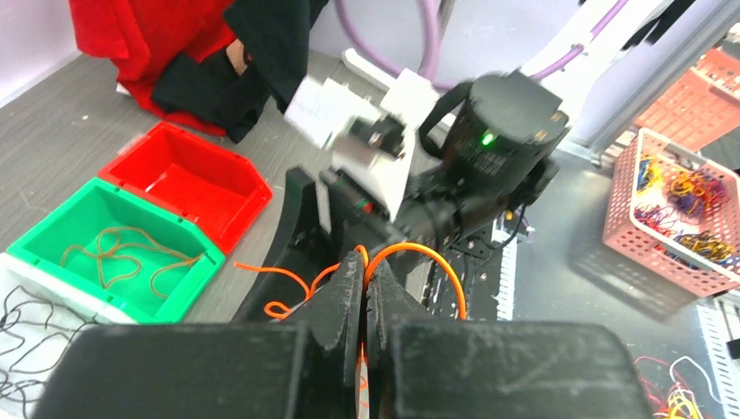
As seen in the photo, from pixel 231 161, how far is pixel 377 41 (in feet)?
1.508

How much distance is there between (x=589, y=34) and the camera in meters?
0.309

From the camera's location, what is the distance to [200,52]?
2.229ft

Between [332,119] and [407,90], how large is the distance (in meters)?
0.042

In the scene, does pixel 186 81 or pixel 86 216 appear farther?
pixel 186 81

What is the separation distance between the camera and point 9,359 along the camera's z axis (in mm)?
411

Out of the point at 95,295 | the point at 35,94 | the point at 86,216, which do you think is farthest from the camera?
the point at 35,94

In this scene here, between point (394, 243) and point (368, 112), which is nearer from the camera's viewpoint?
point (368, 112)

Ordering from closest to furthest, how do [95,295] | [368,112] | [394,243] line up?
[368,112], [394,243], [95,295]

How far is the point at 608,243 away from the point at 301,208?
66.4cm

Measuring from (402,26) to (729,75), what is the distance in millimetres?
776

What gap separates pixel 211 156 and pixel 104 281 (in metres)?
0.209

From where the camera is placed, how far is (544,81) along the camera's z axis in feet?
0.999

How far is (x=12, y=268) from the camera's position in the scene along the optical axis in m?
0.392

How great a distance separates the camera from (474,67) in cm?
81.9

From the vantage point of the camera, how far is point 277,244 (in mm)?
248

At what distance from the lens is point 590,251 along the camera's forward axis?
688mm

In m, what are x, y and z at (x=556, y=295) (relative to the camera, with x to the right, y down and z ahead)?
(0.298, 0.138, 0.615)

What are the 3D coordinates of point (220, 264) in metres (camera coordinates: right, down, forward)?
(-0.191, 0.071, 0.494)

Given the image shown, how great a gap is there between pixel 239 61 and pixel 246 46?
0.800 ft

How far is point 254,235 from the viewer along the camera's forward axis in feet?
1.836

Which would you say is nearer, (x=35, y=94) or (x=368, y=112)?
(x=368, y=112)

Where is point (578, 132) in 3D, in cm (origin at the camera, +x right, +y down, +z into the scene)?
(46.1, -17.1, 85.4)
